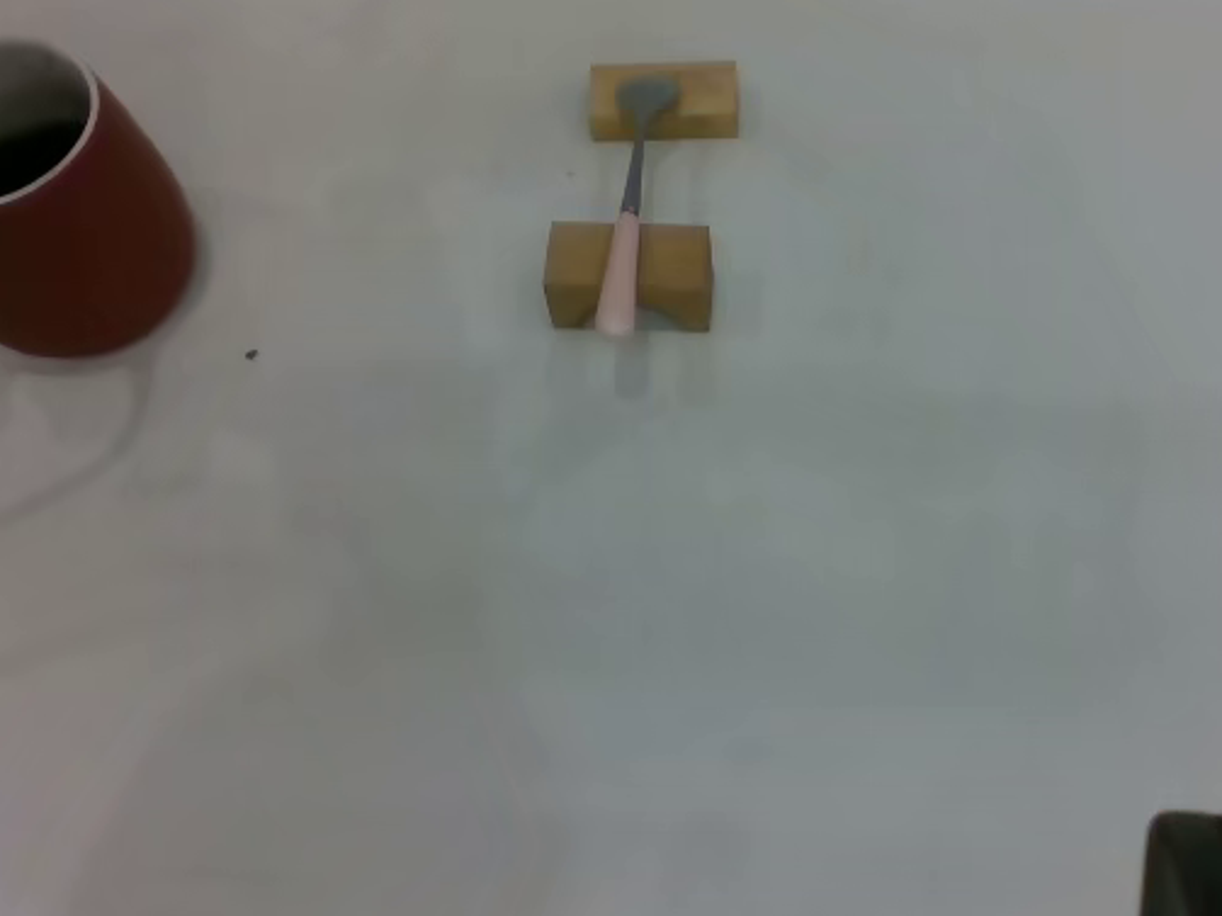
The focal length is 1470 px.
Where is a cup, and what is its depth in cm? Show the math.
Location: (78, 217)
Opposite edges: (95, 76), (95, 355)
Apparent size = 355 - 76 = 279 px
Actual size ~ 10.2 cm
Depth = focal length * actual size / apparent size = 1470 * 10.2 / 279 = 53.7 cm
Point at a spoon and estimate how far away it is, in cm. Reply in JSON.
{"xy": [628, 217], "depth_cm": 55.3}
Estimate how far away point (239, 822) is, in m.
0.473
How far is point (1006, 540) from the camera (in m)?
0.524
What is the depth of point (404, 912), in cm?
45.9
